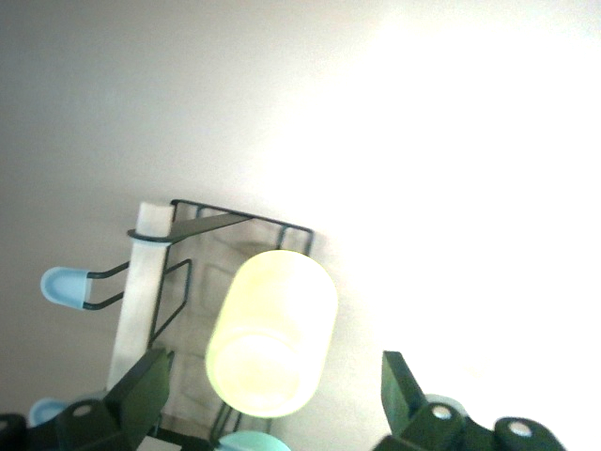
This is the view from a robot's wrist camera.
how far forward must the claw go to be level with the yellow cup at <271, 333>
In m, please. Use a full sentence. Projected onto the approach axis, the distance from the fingertips to the yellow cup at <271, 333> comes to 0.016 m.
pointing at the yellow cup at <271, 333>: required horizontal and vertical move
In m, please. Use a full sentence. Pointing the fingers straight at the yellow cup at <271, 333> calls for a shift of 0.004 m left and 0.006 m up.
